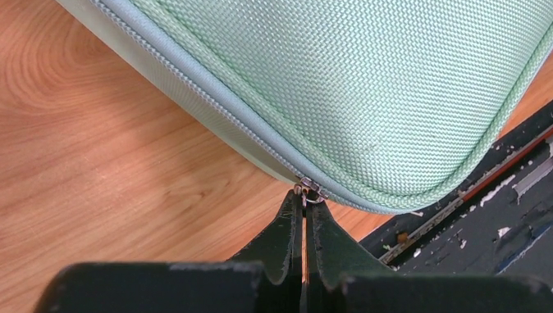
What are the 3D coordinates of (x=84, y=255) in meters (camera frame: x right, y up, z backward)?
(-0.094, -0.049, -0.183)

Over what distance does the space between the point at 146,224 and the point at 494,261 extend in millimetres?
258

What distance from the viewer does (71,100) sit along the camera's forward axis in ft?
0.576

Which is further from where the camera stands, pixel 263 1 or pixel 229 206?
pixel 229 206

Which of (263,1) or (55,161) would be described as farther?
(55,161)

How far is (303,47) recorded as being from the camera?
110 mm

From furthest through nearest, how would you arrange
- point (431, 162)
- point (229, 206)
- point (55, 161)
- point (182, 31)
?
point (229, 206), point (55, 161), point (431, 162), point (182, 31)

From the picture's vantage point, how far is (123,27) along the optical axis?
9.8 centimetres

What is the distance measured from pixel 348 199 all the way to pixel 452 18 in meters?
0.075

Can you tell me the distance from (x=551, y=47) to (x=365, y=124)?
100 mm

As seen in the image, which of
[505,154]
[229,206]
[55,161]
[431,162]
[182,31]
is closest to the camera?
[182,31]

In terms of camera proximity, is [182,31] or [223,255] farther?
[223,255]

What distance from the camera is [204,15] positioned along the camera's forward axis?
0.338 feet

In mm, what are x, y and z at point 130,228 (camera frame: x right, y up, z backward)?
(-74, -37, -188)

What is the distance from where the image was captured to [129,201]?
0.612ft

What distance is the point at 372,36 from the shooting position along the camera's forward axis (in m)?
0.116

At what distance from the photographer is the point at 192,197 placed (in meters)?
0.196

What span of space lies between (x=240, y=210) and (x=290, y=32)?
12.0 centimetres

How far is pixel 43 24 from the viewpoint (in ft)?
0.557

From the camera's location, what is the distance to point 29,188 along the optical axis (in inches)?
6.84

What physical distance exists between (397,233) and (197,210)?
14.6 centimetres

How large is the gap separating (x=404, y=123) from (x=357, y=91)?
2.1cm

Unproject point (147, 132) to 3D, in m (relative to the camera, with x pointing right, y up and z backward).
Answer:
(-0.065, 0.012, -0.186)
